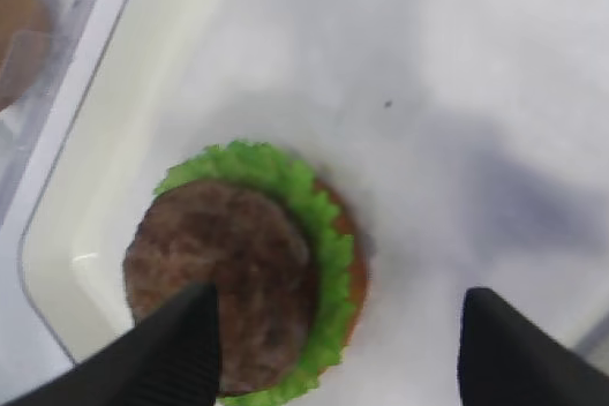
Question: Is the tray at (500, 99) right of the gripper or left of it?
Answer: right

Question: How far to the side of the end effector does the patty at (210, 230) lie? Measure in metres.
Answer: left: 0.049

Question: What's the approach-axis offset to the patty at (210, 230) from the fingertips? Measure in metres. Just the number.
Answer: 0.083

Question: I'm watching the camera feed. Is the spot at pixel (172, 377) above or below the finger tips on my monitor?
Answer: below

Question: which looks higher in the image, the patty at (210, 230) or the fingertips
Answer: the patty at (210, 230)

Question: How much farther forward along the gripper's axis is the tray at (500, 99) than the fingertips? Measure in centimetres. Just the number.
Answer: 9.6

